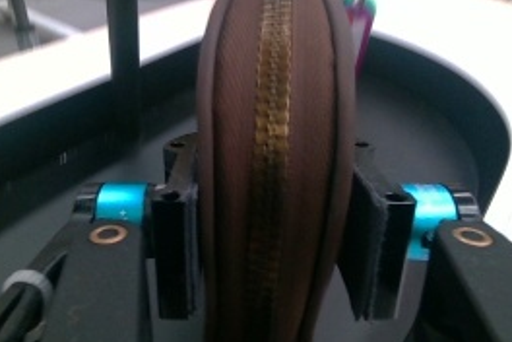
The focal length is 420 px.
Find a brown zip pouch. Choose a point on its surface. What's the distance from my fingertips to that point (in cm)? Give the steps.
Where the fingertips would meet: at (265, 192), depth ≈ 11.4 cm
Brown zip pouch: at (276, 70), depth ≈ 7.6 cm
Ahead = object depth − fingertip depth = 7.6 − 11.4 = -3.8 cm
Right of the fingertips ≈ -0.1 cm
Down from the fingertips ≈ -2.4 cm
Distance = √(ahead² + right² + down²) = √((-3.8)² + (-0.1)² + (-2.4)²) = 4.5 cm
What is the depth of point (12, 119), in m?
0.16
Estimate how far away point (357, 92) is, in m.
0.25
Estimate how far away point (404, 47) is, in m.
0.24
